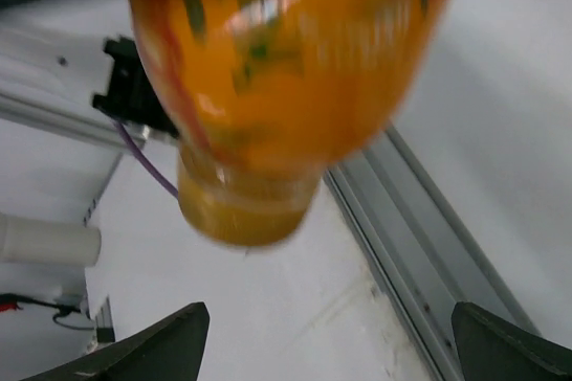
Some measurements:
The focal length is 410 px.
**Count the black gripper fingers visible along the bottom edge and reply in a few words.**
Two gripper fingers

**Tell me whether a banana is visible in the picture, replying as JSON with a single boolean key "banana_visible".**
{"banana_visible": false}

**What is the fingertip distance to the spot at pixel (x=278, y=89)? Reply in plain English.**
The straight-line distance between the gripper tips and the spot at pixel (x=278, y=89) is 0.092 meters.

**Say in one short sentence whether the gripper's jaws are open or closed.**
The gripper's jaws are open.

